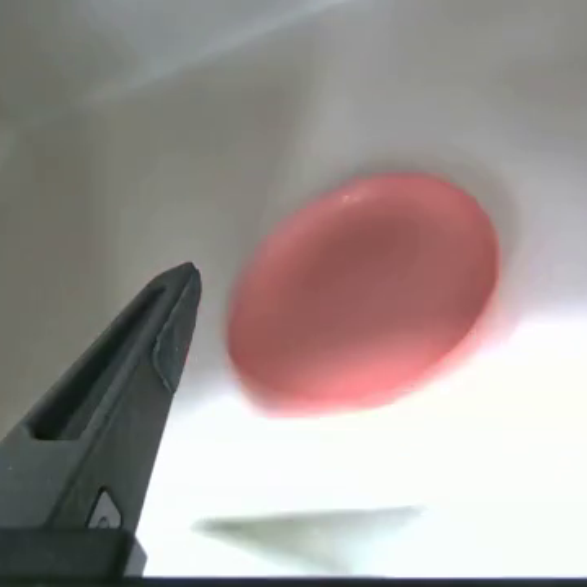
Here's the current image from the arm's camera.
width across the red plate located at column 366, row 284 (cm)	16.3
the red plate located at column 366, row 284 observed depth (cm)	29.6
